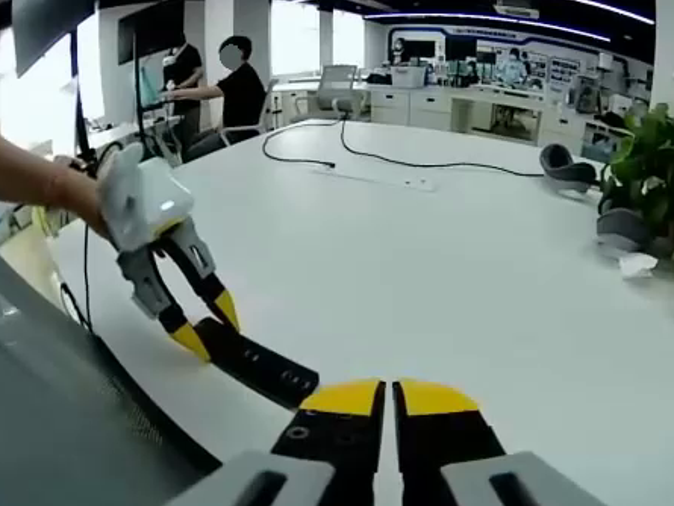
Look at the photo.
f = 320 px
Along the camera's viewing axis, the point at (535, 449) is 18.5 cm out.
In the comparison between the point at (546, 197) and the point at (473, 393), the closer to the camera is the point at (473, 393).
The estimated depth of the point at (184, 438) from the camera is 22.3 cm.
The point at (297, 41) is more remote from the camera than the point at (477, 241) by 448.7 cm.
